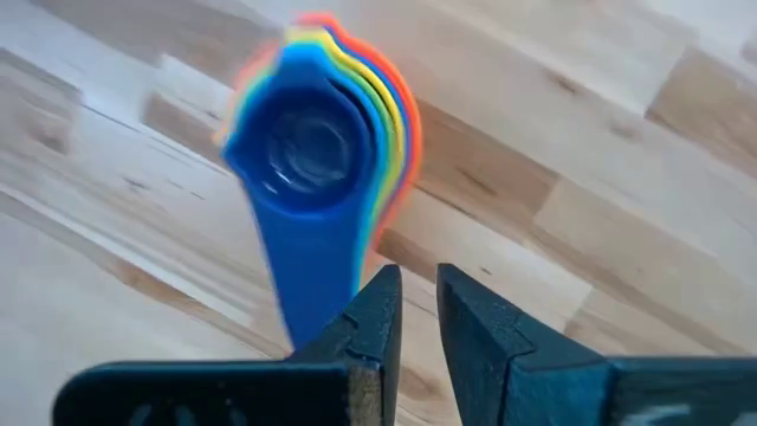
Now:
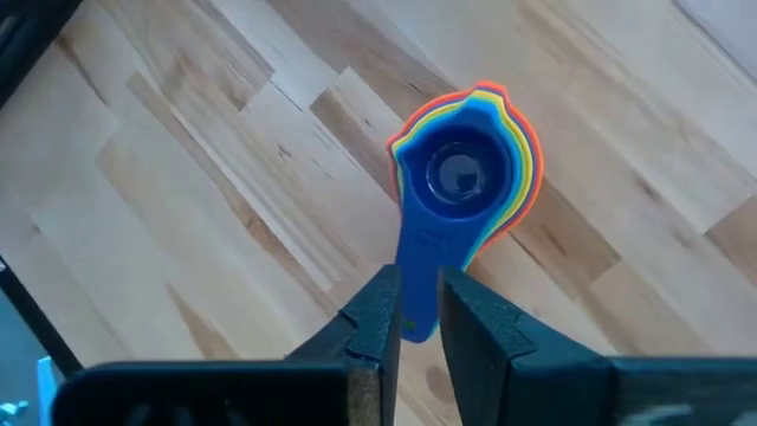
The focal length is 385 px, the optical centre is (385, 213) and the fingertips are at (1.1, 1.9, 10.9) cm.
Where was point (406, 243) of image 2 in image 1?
[278, 256]
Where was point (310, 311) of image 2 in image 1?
[240, 353]
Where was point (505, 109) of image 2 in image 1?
[338, 45]
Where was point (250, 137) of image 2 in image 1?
[89, 182]
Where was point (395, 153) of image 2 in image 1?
[220, 152]
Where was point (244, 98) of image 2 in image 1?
[60, 136]
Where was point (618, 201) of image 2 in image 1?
[534, 110]
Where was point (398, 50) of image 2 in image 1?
[214, 12]
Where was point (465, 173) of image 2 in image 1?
[321, 144]
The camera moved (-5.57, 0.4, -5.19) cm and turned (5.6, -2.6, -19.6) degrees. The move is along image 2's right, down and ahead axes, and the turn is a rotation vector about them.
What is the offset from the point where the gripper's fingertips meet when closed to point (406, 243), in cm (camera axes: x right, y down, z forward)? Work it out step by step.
Match in image 1: (278, 256)
Lens distortion: small
With the camera's turn undone = (278, 256) rotated by (-5.6, 2.6, 19.6) degrees = (281, 257)
Parallax in x = 281 - 406 = -125 px
Pixels from centre = 281 - 385 = -104 px
Depth = (focal length * move right - pixels from centre * move ahead) / parallax = (385 * (-5.57) - (-104) * (-5.19)) / (-125) = (-2144.45 - 539.76) / (-125) = -2684.21 / (-125) = 21.5 cm
Right of the camera = (x - centre x) * depth / focal length = (406 - 385) * 21.5 / 385 = 1.2 cm
Down from the camera = (y - centre y) * depth / focal length = (243 - 213) * 21.5 / 385 = 1.7 cm
From the fingertips = (right, down, depth) - fingertips = (1.2, 1.7, 21.5) - (1.1, 1.9, 10.9) = (0.1, -0.2, 10.6) cm
Between the fingers? no
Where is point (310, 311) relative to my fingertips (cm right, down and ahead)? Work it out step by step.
Match in image 1: (240, 353)
Lens distortion: small
With the camera's turn undone = (240, 353) rotated by (-5.6, 2.6, 19.6) degrees = (209, 338)
Parallax in x = 209 - 310 = -101 px
Pixels from centre = 209 - 385 = -176 px
Depth = (focal length * move right - pixels from centre * move ahead) / parallax = (385 * (-5.57) - (-176) * (-5.19)) / (-101) = (-2144.45 - 913.44) / (-101) = -3057.89 / (-101) = 30.3 cm
Right of the camera = (x - centre x) * depth / focal length = (310 - 385) * 30.3 / 385 = -5.9 cm
Down from the camera = (y - centre y) * depth / focal length = (311 - 213) * 30.3 / 385 = 7.7 cm
From the fingertips = (right, down, depth) - fingertips = (-5.9, 7.7, 30.3) - (1.1, 1.9, 10.9) = (-7.0, 5.8, 19.4) cm
Between the fingers? no
